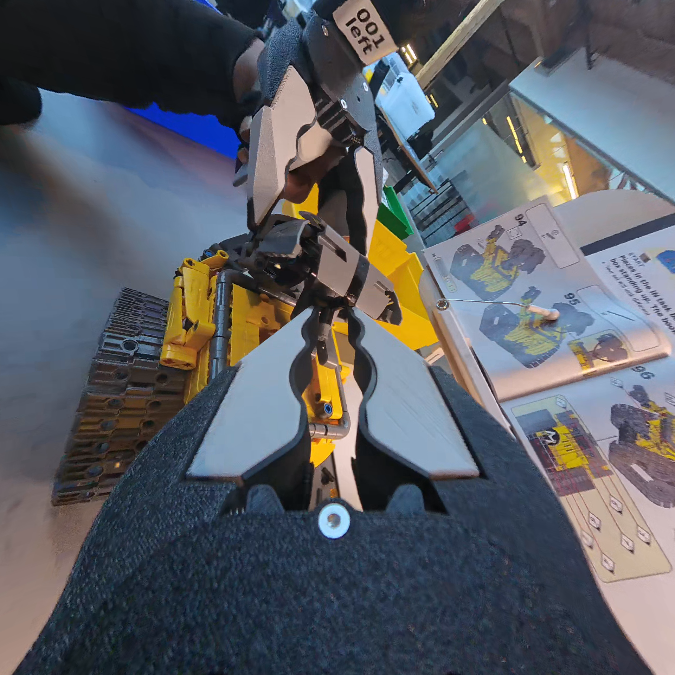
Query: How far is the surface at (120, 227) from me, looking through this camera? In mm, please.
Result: Maybe 257 mm.
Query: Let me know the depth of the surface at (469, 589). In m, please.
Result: Roughly 0.043 m.
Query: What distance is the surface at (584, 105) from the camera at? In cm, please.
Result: Around 361.8 cm.
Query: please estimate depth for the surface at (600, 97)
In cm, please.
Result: Approximately 351.8 cm.
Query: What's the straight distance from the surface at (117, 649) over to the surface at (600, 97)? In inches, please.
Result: Just about 223.1 in.
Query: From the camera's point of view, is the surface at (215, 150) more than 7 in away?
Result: Yes
